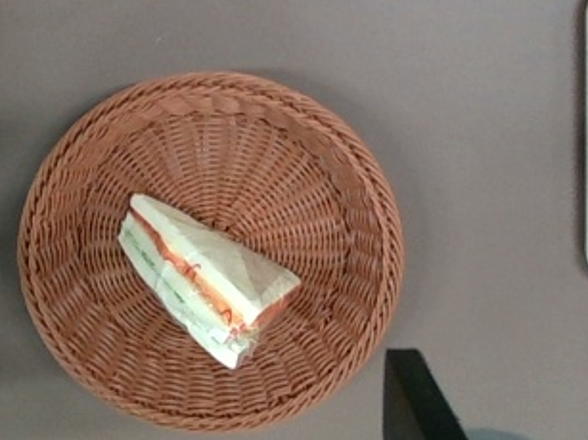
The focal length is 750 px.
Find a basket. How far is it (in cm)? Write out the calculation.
Position in the image: (234, 148)
Endpoints: (18, 251), (403, 251)
Span in the image = 403 − 18 = 385 px
Actual span ≈ 29.2 cm
Depth = focal length × actual span / span in the image = 750 × 29.2 / 385 = 56.9 cm
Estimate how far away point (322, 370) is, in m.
0.595
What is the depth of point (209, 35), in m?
0.584
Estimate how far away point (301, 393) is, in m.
0.592
